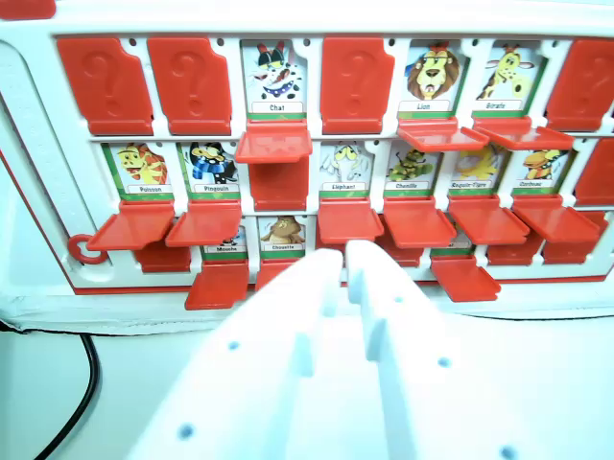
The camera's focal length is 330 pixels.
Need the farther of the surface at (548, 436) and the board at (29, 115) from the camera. The surface at (548, 436)
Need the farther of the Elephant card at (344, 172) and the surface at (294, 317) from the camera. The Elephant card at (344, 172)
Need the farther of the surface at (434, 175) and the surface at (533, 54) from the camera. The surface at (434, 175)
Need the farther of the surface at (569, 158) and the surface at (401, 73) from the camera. The surface at (569, 158)
